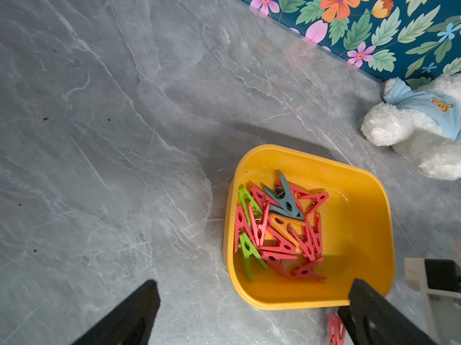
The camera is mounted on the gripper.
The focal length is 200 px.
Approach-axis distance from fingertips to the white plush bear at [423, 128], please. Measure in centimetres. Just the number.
31.7
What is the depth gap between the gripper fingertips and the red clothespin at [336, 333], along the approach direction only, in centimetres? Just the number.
8.9
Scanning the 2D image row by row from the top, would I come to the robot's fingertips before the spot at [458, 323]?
yes
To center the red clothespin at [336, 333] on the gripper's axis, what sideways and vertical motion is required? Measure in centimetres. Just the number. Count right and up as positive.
10.7, -21.4
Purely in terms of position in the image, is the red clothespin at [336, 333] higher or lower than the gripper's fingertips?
lower
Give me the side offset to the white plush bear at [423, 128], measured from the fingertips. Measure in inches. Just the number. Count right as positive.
12.5
